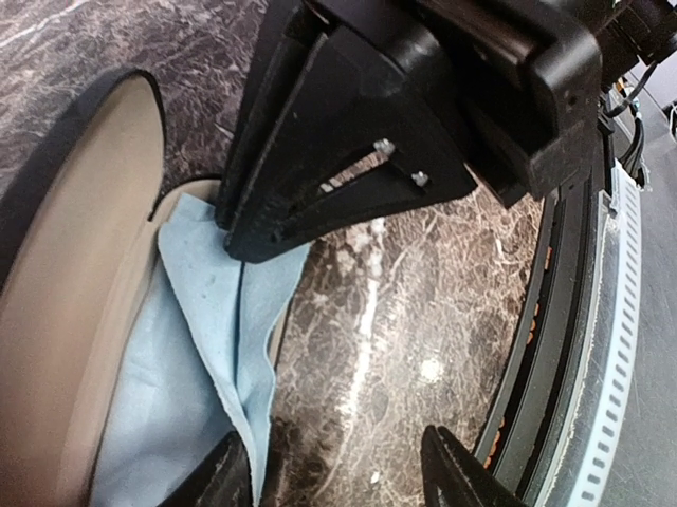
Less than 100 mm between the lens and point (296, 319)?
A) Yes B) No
B)
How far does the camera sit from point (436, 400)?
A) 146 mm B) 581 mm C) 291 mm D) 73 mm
A)
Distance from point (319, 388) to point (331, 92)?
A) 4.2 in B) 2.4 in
A)
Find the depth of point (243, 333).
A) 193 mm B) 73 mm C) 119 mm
C)
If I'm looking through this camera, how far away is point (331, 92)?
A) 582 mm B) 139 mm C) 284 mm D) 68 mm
D)
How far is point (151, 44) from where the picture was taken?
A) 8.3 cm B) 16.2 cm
B)
